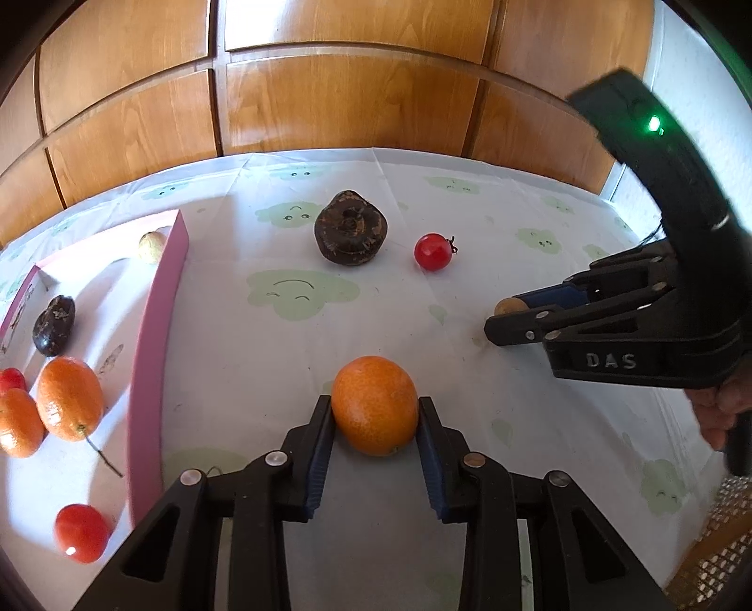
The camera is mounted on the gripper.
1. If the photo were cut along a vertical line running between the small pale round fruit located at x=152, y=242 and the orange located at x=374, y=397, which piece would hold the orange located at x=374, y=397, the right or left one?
Right.
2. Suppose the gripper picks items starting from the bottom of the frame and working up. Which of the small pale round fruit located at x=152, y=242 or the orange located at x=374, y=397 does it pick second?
The small pale round fruit.
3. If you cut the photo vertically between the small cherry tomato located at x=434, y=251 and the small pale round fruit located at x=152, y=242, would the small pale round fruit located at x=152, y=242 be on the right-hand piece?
No.
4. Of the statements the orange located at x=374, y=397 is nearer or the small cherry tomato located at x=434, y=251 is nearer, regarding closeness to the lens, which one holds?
The orange is nearer.
